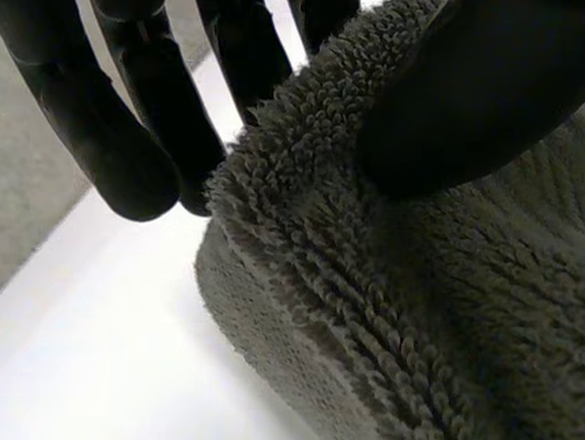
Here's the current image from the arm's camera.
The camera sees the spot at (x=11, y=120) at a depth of 47.8 centimeters.
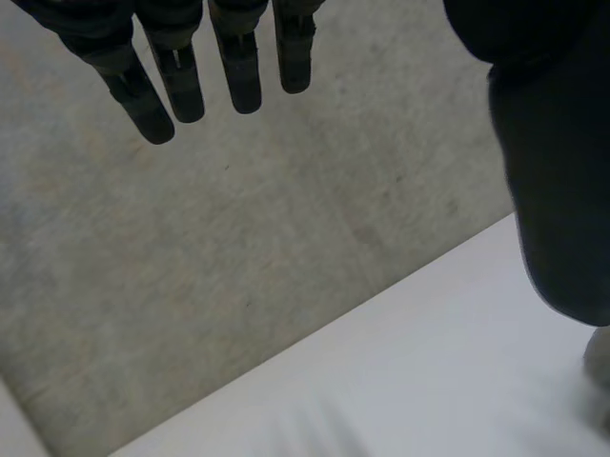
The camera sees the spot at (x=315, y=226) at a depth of 65.4 centimeters.
